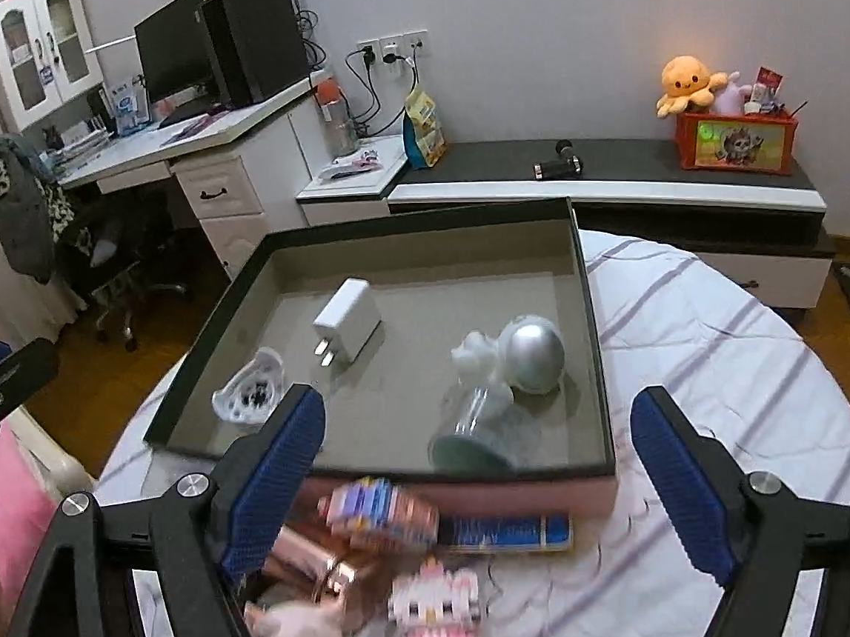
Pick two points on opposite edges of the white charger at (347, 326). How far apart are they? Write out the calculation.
True span ≈ 4.1 cm
Opposite edges: (323, 307), (366, 341)
Span in pixels = √((366 − 323)² + (341 − 307)²) = 55 px
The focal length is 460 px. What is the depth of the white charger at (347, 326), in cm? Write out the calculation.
Depth = focal length × true span ÷ span in pixels = 460 × 4.1 ÷ 55 = 34.3 cm
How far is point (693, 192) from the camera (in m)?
1.022
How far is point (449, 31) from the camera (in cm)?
125.4
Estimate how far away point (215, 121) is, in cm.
117.6
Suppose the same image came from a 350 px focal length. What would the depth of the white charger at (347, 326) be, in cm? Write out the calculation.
Depth = focal length × true span ÷ span in pixels = 350 × 4.1 ÷ 55 = 26.1 cm
